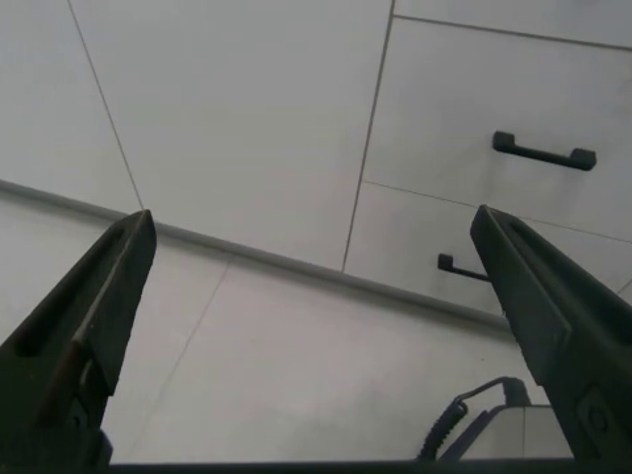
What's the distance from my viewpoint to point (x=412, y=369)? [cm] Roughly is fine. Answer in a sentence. The z-distance from the camera to point (x=412, y=369) is 79 cm.
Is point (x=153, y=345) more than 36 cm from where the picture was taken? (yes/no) yes
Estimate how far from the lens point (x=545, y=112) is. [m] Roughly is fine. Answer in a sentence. Along the camera's viewing axis, point (x=545, y=112) is 0.48 m out.
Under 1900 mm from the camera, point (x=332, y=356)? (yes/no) yes
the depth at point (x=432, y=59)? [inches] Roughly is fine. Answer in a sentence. Seen from the camera, point (x=432, y=59) lies at a depth of 18 in.
